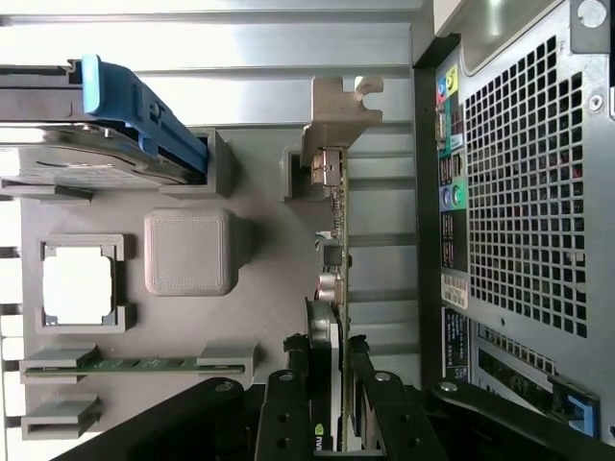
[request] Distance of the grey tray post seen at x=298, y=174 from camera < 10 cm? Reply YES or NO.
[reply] NO
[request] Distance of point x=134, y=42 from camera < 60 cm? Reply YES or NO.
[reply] YES
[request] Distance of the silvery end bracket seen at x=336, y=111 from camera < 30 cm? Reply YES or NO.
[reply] YES
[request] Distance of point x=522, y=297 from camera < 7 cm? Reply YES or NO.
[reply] NO
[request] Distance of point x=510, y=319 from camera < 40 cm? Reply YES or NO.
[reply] YES
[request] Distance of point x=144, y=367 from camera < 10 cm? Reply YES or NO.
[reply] NO
